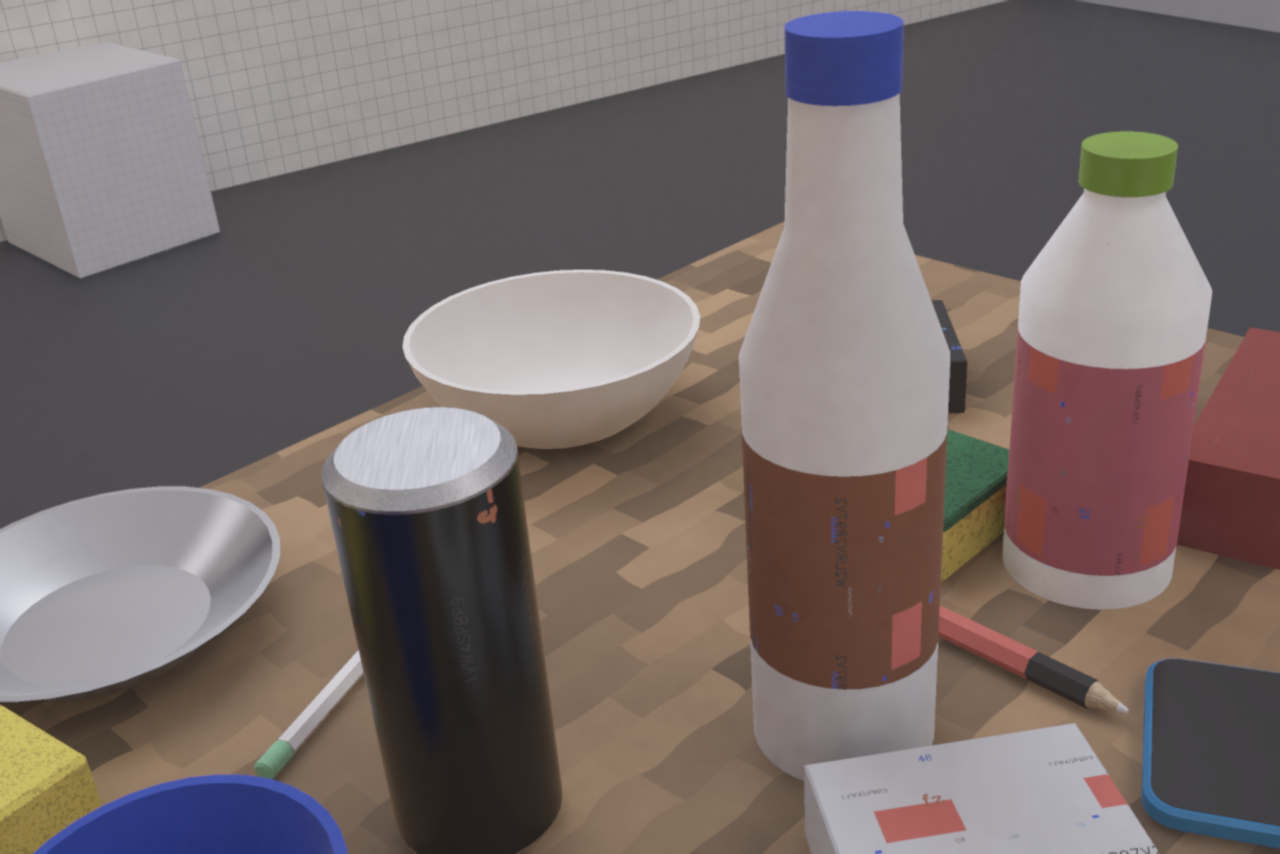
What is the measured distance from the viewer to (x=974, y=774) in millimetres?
385

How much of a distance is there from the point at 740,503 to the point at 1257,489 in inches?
7.98

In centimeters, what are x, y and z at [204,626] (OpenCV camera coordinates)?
(-16.8, 7.7, 51.7)

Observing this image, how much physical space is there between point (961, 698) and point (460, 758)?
17.8 centimetres

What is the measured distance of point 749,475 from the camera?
15.53 inches

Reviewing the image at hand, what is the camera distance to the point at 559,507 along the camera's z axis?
0.59m

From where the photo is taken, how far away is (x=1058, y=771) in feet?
1.26

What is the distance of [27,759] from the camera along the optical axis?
0.40 m

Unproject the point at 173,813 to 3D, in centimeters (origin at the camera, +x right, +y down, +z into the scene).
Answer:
(-11.7, 9.7, 33.7)

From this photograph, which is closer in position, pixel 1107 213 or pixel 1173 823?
pixel 1173 823

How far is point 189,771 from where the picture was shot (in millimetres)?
454

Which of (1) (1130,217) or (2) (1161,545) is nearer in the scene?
(1) (1130,217)

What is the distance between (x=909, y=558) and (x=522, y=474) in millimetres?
262

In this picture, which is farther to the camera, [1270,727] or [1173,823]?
[1270,727]

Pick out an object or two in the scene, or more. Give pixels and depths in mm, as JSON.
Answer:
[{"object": "bowl", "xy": [555, 352], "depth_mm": 696}, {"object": "can", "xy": [448, 628], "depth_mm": 360}]

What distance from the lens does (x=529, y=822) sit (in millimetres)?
403

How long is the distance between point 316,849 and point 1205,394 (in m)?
0.48

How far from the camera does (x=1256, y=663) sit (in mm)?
463
